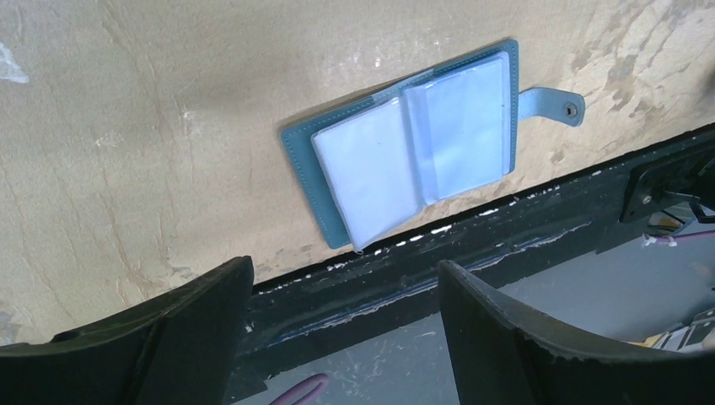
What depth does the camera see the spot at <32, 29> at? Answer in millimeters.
Around 151 mm.
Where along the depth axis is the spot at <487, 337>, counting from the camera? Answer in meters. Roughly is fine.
0.09 m.
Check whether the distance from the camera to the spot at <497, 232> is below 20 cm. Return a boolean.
False
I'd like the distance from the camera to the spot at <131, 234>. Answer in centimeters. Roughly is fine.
The spot at <131, 234> sits about 22 cm away.
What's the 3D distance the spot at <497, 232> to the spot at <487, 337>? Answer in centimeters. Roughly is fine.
Somewhere around 26 cm.
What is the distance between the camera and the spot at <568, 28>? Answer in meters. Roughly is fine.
It's about 0.24 m away.
